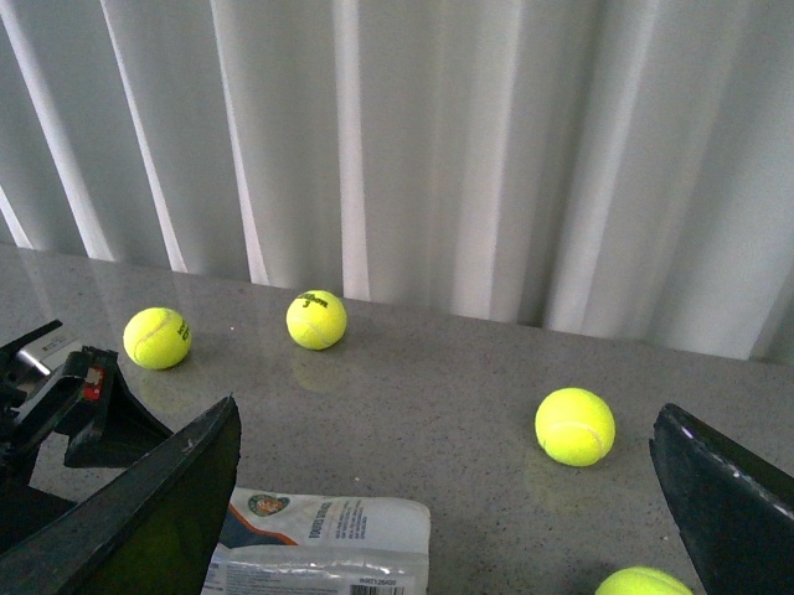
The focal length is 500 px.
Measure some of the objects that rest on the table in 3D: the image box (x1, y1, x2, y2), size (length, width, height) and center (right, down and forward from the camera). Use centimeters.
1. yellow tennis ball: [535, 388, 615, 467], [6.4, 4.3, 6.3], [15.4, 12.3, 43.6] cm

